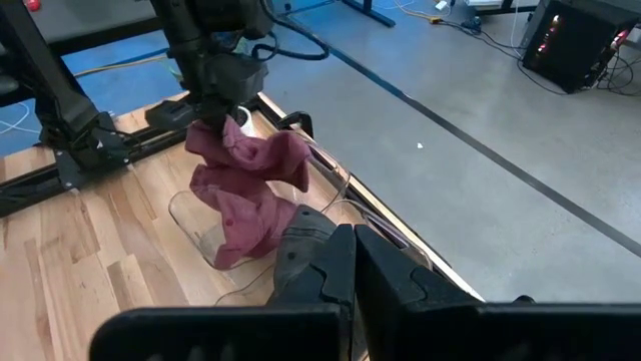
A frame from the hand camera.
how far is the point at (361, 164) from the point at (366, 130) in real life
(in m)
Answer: around 0.31 meters
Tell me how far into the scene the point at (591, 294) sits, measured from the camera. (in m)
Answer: around 1.33 meters
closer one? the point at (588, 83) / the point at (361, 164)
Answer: the point at (361, 164)
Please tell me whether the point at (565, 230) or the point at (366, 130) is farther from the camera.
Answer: the point at (366, 130)
